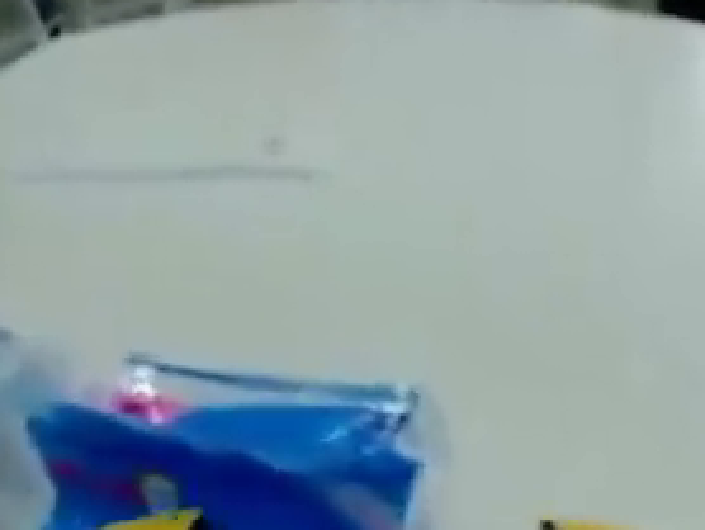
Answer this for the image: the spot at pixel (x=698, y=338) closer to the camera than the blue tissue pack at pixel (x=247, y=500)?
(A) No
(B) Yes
A

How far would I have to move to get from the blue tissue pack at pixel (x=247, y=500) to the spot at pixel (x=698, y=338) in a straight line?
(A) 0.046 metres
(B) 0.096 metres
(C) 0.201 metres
C

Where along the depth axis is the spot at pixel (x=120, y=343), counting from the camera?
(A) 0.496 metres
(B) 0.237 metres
B

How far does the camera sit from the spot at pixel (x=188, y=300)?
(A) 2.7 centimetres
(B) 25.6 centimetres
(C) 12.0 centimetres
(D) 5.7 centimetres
B

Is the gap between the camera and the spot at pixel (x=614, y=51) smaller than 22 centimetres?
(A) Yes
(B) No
B

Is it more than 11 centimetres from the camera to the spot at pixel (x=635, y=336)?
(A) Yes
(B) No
A

